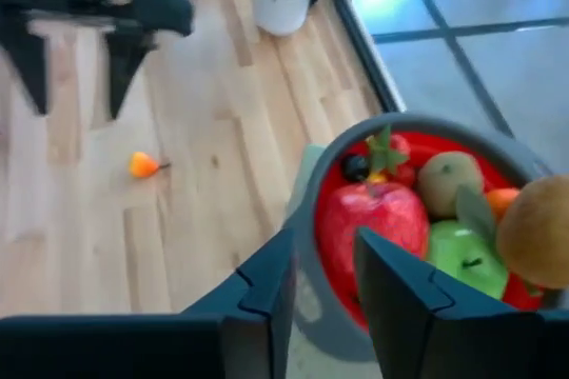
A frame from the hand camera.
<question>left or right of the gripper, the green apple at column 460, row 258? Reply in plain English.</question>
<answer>For the green apple at column 460, row 258, it's right.</answer>
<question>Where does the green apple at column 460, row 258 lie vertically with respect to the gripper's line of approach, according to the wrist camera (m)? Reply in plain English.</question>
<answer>0.079m down in the wrist view.</answer>
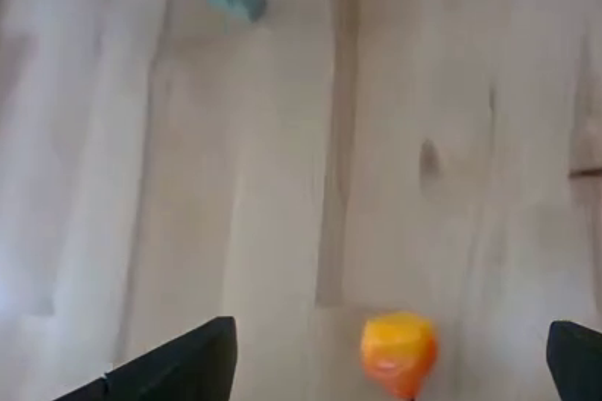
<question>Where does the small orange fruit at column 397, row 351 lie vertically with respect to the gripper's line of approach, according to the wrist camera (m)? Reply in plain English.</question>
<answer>0.035m down in the wrist view.</answer>
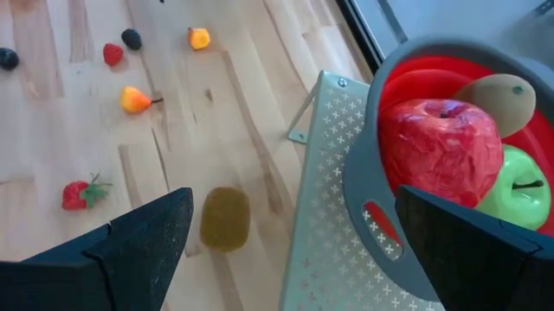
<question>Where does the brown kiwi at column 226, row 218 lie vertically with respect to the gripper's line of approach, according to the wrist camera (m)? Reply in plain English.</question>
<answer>0.118m down in the wrist view.</answer>
